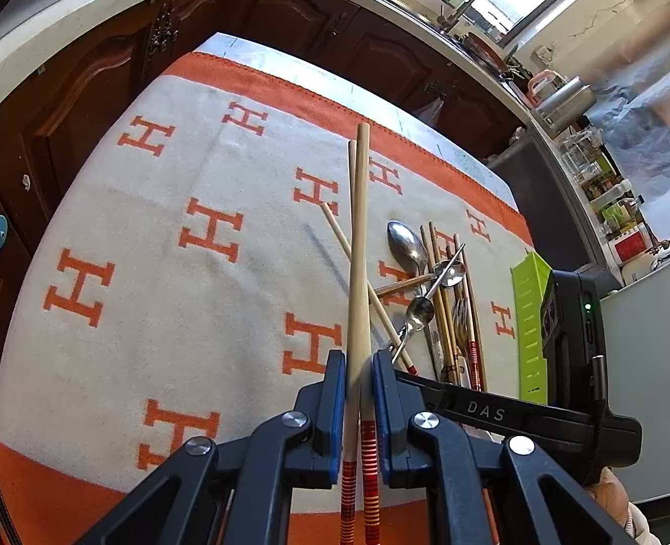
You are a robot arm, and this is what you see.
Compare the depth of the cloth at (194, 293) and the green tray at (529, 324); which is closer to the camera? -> the cloth
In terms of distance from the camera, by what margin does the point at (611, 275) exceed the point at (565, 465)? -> approx. 482 millimeters
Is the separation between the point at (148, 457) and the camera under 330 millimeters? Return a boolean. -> true
